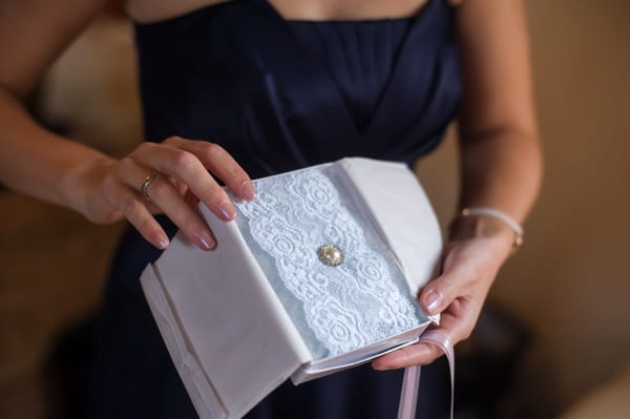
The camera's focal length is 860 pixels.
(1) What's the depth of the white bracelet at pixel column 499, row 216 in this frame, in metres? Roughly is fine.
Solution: 0.79 metres
